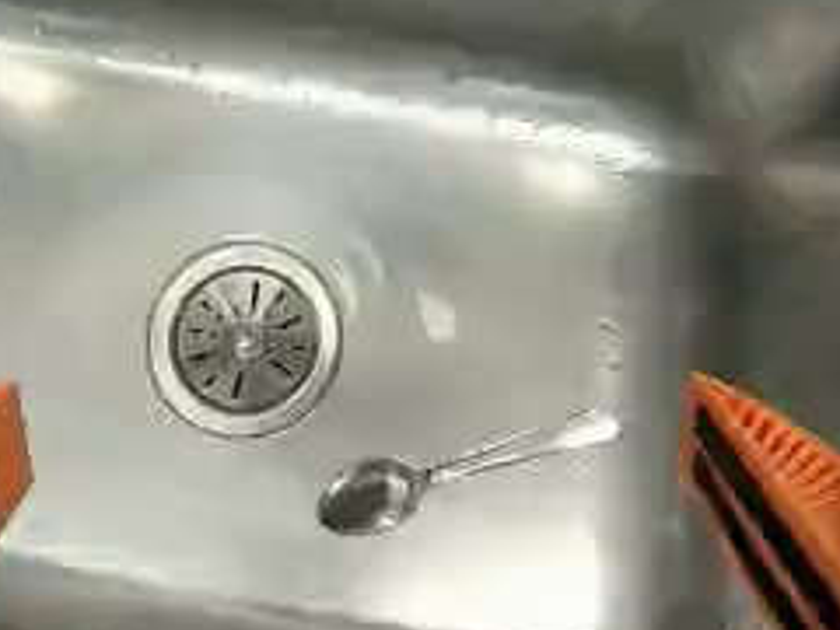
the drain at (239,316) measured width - 4in
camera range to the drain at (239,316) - 19in
